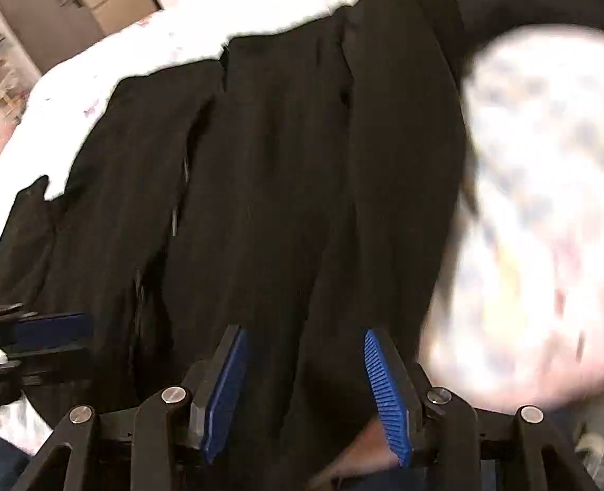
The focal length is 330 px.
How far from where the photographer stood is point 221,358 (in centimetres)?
9.5

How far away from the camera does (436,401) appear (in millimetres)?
72

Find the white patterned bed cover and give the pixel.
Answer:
[569,202]

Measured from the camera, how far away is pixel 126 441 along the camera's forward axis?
2.35 inches

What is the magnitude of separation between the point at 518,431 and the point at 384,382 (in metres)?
0.043

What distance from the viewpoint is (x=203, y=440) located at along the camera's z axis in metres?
0.063

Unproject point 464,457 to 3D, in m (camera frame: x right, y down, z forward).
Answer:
(0.034, 0.044, 0.051)

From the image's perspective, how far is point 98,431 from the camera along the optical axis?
6.0 centimetres

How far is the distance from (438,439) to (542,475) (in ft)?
0.091

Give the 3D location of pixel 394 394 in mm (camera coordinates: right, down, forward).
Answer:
(25, 40, 79)

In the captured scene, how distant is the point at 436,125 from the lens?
190mm

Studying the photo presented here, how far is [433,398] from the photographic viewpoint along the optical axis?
2.90 inches

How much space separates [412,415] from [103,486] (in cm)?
7.7

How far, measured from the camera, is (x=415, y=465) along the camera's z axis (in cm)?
6.0

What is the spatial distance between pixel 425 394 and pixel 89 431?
8.7 cm
